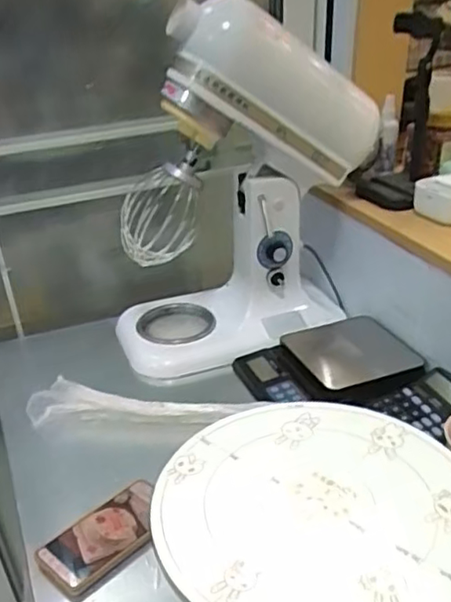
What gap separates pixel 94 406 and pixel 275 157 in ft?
1.504

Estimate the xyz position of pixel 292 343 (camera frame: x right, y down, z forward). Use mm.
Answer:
(105, 67, 973)

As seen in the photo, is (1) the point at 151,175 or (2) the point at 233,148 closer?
(1) the point at 151,175

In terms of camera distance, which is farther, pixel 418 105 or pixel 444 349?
pixel 418 105

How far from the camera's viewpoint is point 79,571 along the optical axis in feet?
2.079

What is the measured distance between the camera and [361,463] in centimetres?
57.9

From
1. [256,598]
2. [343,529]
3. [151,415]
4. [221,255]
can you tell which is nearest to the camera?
[256,598]

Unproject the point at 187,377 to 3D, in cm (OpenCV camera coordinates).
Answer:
(-6.0, 12.2, 98.9)

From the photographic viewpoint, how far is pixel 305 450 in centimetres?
59.9

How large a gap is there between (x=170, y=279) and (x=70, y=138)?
1.274 feet

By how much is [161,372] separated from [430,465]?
20.01 inches

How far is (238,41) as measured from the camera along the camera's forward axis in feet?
2.948

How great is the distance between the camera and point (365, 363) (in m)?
0.930

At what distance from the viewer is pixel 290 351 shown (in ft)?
3.164

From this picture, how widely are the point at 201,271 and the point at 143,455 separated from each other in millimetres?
532

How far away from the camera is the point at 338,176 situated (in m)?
0.997

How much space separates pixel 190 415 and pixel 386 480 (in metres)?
0.364

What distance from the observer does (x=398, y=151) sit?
1.170 metres

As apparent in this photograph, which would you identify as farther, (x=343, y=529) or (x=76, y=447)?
(x=76, y=447)

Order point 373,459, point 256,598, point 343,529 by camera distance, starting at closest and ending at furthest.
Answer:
point 256,598 → point 343,529 → point 373,459

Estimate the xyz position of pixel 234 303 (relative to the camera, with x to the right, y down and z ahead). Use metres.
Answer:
(0.015, 0.006, 1.113)

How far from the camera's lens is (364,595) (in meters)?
0.451

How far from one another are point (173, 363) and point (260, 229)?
0.253m
